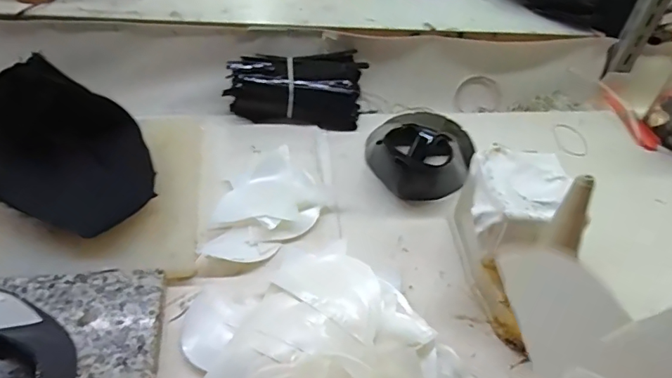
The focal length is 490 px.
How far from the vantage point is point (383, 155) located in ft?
2.219

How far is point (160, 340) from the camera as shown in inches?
19.06

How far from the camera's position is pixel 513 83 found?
2.988 ft

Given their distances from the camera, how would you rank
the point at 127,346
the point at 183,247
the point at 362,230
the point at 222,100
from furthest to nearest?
1. the point at 222,100
2. the point at 362,230
3. the point at 183,247
4. the point at 127,346

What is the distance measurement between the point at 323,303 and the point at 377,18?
1.891 feet

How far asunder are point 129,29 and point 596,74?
0.845 meters

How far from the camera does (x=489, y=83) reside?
0.909m

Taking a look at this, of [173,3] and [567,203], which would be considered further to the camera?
[173,3]

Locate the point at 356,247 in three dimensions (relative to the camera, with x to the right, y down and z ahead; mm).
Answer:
(25, 71, 590)

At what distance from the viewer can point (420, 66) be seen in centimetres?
87.3

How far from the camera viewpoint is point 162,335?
0.494 meters

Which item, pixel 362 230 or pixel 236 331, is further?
pixel 362 230

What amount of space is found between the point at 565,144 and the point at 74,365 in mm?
765

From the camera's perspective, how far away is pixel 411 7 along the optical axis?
3.064 feet

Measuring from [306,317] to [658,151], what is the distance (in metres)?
0.690

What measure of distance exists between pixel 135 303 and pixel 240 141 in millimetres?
308

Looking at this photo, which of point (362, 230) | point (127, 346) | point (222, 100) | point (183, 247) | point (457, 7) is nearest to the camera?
point (127, 346)

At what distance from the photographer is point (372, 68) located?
0.868 metres

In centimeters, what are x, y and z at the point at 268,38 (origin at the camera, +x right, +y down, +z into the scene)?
(-11.5, -25.4, 82.2)

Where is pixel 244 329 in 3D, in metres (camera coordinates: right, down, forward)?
(-0.093, 0.145, 0.499)

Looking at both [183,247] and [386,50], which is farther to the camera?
[386,50]

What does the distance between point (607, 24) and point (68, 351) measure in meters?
0.998

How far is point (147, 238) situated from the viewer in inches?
21.79
